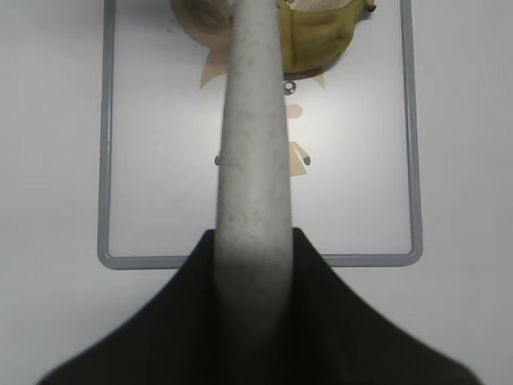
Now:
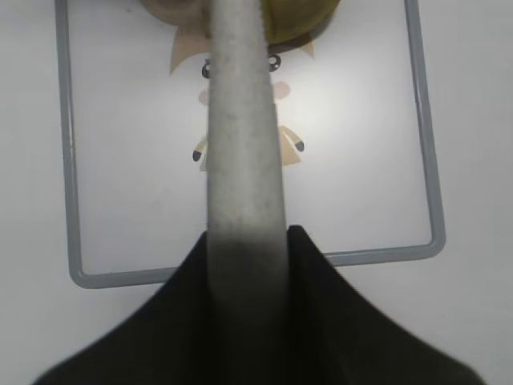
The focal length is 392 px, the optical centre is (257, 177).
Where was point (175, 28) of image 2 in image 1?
[208, 49]
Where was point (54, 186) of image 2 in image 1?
[88, 177]
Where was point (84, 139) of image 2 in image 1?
[120, 138]
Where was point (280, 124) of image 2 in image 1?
[291, 140]
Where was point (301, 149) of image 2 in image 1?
[308, 163]
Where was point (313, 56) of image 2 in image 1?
[323, 86]
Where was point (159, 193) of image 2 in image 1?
[181, 191]
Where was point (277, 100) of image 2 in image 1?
[290, 120]
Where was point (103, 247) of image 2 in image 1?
[128, 233]
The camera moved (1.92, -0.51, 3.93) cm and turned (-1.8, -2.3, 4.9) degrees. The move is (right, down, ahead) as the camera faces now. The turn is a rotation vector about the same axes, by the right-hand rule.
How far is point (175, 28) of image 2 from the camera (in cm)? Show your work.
Same point in image 1: (208, 49)
Lens distortion: small
Corrected for the turn = (208, 49) rotated by (1.8, 2.3, -4.9) degrees = (212, 40)
Parallax in x = 212 - 175 = 37 px
Pixels from centre = 212 - 257 = -45 px
Depth = (focal length * move right - pixels from centre * move ahead) / parallax = (392 * 1.92 - (-45) * 3.93) / 37 = (752.64 - (-176.85)) / 37 = 929.49 / 37 = 25.1 cm
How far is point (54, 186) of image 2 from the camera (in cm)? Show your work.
Same point in image 1: (88, 177)
Lens distortion: small
Corrected for the turn = (88, 177) rotated by (1.8, 2.3, -4.9) degrees = (106, 178)
Parallax in x = 106 - 54 = 52 px
Pixels from centre = 106 - 257 = -151 px
Depth = (focal length * move right - pixels from centre * move ahead) / parallax = (392 * 1.92 - (-151) * 3.93) / 52 = (752.64 - (-593.43)) / 52 = 1346.07 / 52 = 25.9 cm
